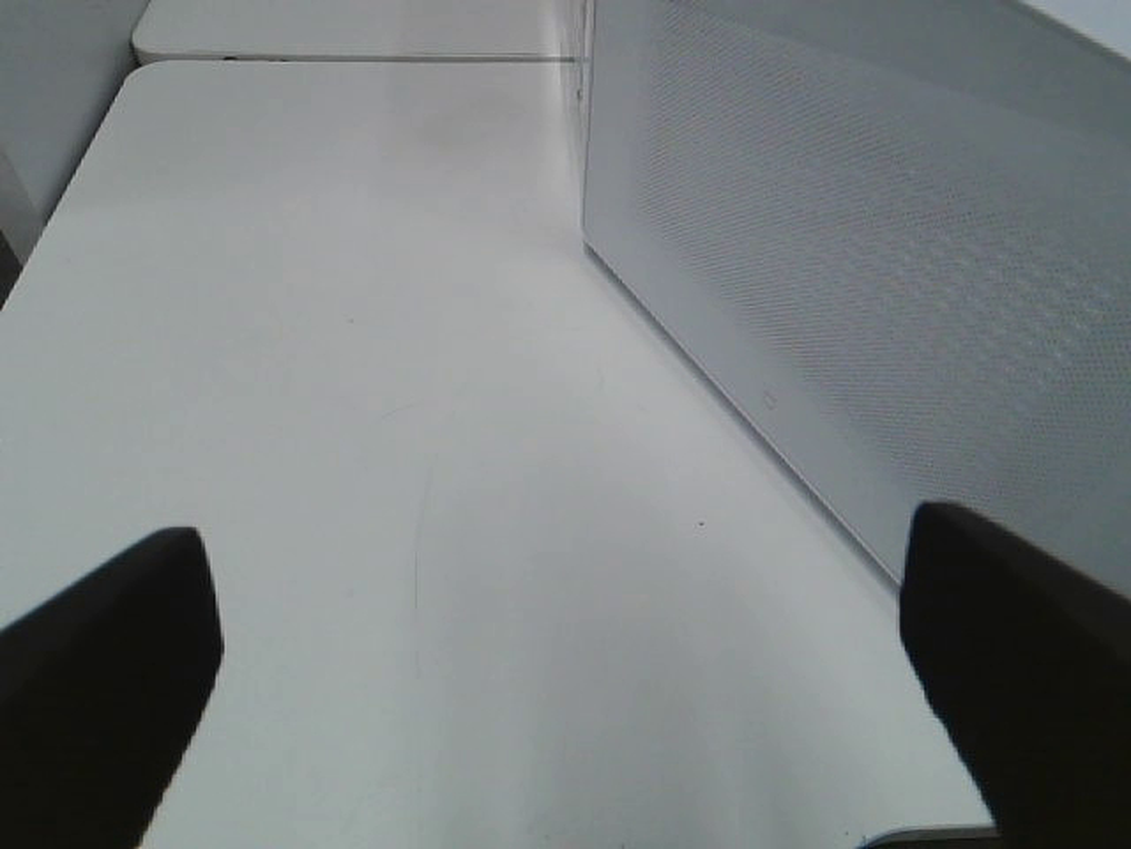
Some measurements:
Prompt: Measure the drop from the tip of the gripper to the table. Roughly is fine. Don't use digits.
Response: twenty-four centimetres

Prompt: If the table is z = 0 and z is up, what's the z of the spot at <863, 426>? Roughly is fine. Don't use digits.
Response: seven centimetres

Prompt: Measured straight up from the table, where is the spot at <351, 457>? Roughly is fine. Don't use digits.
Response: zero centimetres

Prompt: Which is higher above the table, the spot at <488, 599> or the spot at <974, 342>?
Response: the spot at <974, 342>

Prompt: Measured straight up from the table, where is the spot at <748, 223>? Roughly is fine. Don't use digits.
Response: eleven centimetres

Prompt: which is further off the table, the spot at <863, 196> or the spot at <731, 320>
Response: the spot at <863, 196>

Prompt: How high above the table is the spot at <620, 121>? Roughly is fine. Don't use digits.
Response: ten centimetres

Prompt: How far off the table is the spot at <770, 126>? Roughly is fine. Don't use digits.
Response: sixteen centimetres

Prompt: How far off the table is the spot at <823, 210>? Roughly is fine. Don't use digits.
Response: fourteen centimetres

